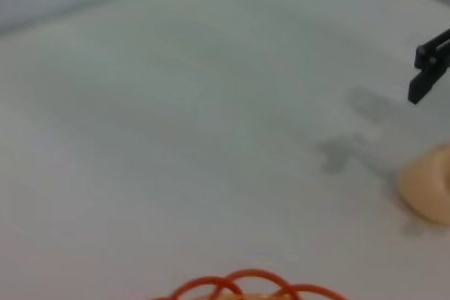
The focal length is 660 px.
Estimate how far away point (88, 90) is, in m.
0.503
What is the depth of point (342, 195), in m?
0.480
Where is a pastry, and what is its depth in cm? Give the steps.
Location: (439, 183)
Edges: (428, 149), (447, 227)
Apparent span = √((447 - 428)² + (227 - 149)²) = 80 px
True span ≈ 5.5 cm
Depth = focal length × true span / apparent span = 660 × 5.5 / 80 = 45.4 cm
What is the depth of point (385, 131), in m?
0.574
